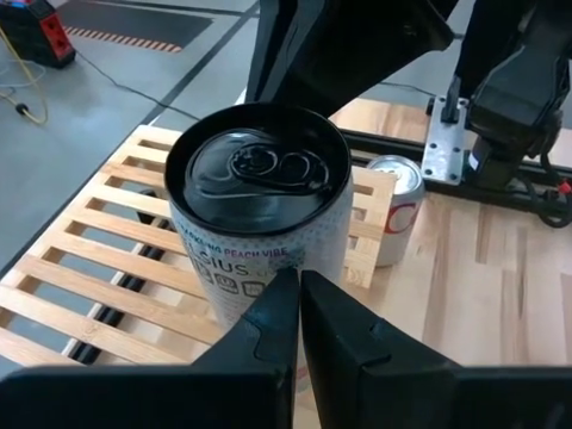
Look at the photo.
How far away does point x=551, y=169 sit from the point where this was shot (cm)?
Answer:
~49.7 centimetres
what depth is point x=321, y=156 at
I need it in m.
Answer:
~0.120 metres
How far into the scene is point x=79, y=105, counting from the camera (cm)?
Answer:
~222.2 centimetres
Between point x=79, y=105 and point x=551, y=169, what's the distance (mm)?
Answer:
~2402 millimetres
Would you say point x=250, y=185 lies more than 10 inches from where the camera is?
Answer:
no
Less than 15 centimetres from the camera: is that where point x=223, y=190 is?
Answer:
yes
